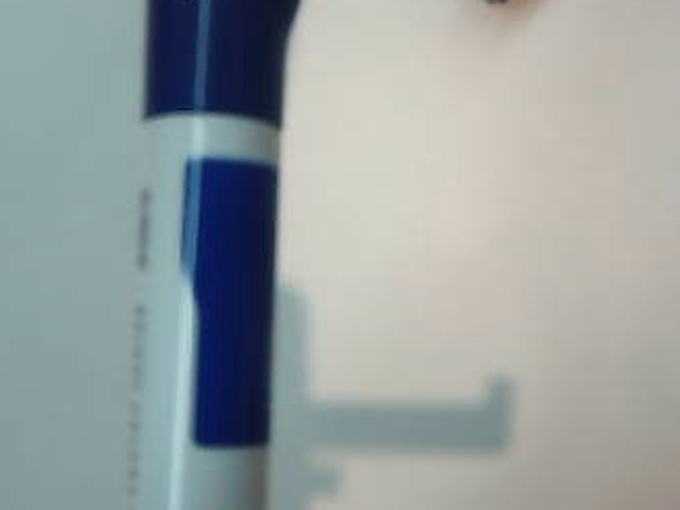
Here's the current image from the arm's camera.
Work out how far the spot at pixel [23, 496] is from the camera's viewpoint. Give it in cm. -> Close to 24.0cm.
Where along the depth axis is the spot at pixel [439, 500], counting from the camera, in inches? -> About 9.5in.
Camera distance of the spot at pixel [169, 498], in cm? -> Estimated at 8.0cm.
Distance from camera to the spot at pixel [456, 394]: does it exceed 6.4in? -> Yep.
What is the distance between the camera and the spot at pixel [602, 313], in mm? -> The spot at pixel [602, 313] sits about 235mm away.
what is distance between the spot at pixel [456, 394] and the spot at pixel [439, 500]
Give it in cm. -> It comes to 2.9cm.
